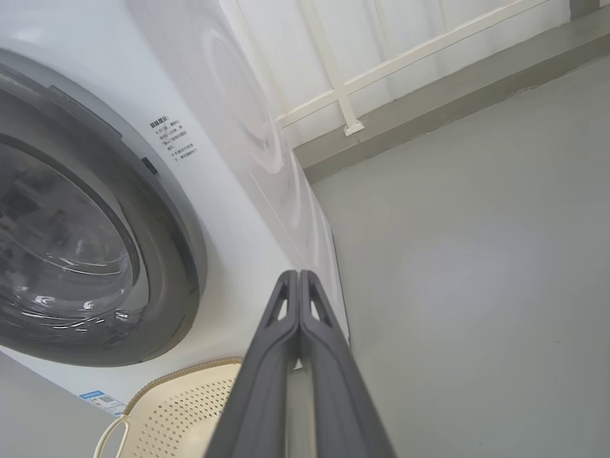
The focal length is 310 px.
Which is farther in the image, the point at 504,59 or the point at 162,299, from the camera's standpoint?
the point at 504,59

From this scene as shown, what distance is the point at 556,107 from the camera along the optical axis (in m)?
0.921

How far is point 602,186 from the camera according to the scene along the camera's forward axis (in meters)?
0.638

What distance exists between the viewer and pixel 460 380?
0.467 metres

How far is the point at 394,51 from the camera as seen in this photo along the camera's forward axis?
116.8 cm

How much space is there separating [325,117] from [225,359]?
1.047 metres

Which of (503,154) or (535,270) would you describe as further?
(503,154)

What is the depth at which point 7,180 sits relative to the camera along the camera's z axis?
0.345 metres

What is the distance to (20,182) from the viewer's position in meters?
0.346

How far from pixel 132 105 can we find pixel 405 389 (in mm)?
540

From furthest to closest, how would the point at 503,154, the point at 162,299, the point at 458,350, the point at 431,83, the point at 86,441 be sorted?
1. the point at 431,83
2. the point at 503,154
3. the point at 86,441
4. the point at 458,350
5. the point at 162,299

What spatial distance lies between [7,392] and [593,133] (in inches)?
78.35

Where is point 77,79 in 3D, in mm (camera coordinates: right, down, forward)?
(-222, -146, 297)

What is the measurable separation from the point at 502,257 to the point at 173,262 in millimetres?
593

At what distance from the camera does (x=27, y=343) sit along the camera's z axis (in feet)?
1.526

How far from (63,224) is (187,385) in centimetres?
35.4

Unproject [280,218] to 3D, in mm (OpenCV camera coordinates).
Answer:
(-39, -15, 465)

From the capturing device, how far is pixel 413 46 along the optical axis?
115.9cm

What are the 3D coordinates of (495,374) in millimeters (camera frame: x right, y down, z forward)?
(281, 216, 454)

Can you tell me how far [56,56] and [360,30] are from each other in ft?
3.548

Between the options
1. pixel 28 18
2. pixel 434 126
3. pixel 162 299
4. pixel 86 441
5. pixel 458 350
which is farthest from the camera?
pixel 434 126

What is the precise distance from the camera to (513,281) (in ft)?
1.845
